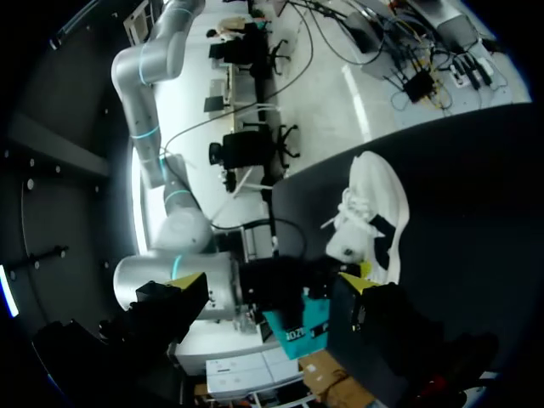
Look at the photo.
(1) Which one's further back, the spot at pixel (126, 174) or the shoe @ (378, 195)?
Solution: the spot at pixel (126, 174)
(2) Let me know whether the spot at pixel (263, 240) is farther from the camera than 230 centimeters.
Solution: yep
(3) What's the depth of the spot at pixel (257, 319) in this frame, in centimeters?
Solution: 266.6 centimeters
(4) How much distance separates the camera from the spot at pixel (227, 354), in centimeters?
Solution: 249.8 centimeters
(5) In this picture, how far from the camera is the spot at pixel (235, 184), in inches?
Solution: 107.0 inches
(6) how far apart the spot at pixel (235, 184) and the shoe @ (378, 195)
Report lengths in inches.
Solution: 102.4 inches
